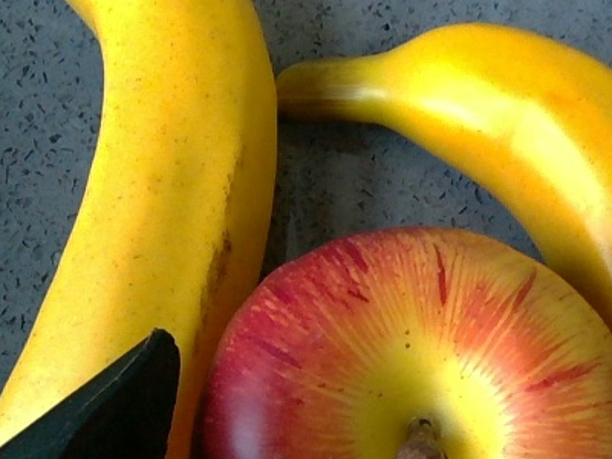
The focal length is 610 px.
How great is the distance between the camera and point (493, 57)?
0.139 meters

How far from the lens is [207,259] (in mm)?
124

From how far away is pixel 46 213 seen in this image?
0.545 ft

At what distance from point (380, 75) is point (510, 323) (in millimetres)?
86

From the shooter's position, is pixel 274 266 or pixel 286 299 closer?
pixel 286 299

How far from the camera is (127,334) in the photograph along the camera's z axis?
116 millimetres

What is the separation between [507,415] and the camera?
0.081 m

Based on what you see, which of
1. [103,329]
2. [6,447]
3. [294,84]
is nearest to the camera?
[6,447]

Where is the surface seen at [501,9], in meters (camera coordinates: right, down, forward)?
(0.060, -0.067, 0.181)

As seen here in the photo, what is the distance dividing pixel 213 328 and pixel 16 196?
78mm

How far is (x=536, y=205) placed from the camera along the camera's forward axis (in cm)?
13.5

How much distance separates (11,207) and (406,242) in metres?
0.119

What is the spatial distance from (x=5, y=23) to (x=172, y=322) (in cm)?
12.4

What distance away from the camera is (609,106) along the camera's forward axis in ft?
0.418

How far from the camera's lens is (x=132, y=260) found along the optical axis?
122 mm

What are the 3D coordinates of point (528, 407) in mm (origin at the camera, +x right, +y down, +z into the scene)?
(30, 24, 80)

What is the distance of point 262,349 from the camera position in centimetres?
8.9

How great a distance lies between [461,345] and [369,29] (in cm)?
12.2

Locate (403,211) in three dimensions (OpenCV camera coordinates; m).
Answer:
(0.026, -0.005, 0.160)

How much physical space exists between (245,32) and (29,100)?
0.239ft

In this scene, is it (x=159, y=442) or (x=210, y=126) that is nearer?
(x=159, y=442)

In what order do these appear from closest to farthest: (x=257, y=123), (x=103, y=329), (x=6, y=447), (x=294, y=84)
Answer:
(x=6, y=447) < (x=103, y=329) < (x=257, y=123) < (x=294, y=84)

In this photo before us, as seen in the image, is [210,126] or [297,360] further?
[210,126]
